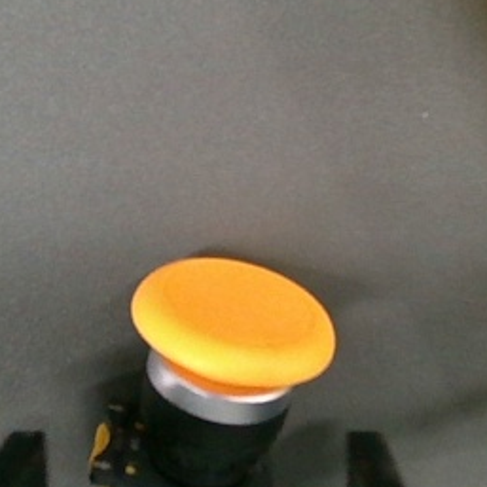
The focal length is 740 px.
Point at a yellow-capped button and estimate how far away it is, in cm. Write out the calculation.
Location: (234, 324)
Edge pixels: (131, 310), (333, 341)
Apparent size = sqrt((333 - 131)**2 + (341 - 310)**2) = 204 px
Actual size ~ 3.9 cm
Depth = focal length * actual size / apparent size = 740 * 3.9 / 204 = 14.1 cm
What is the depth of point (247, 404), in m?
0.14
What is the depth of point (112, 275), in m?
0.16
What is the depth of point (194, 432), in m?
0.14
